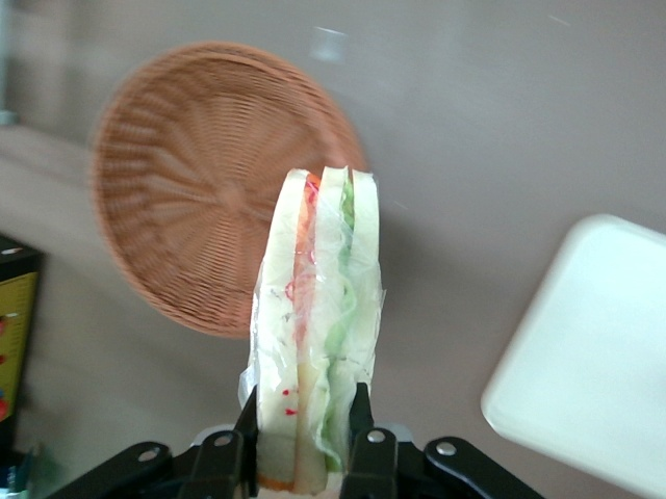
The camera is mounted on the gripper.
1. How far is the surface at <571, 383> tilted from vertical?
90 deg
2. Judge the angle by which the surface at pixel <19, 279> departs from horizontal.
86 deg
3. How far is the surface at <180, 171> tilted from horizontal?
1 deg
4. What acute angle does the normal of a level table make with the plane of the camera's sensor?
74 deg
